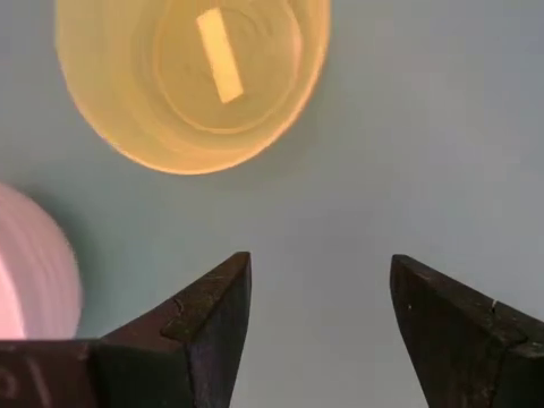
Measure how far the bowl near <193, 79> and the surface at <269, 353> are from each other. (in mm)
158 millimeters
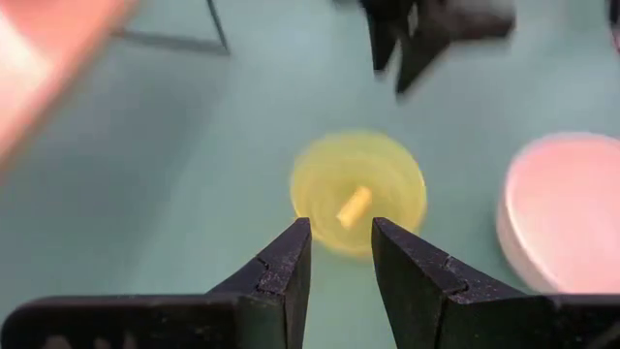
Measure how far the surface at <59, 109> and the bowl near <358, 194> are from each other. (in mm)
258 millimeters
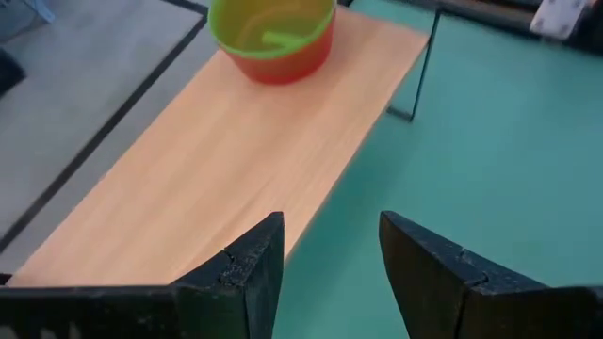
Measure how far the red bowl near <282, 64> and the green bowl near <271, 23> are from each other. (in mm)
82 millimeters
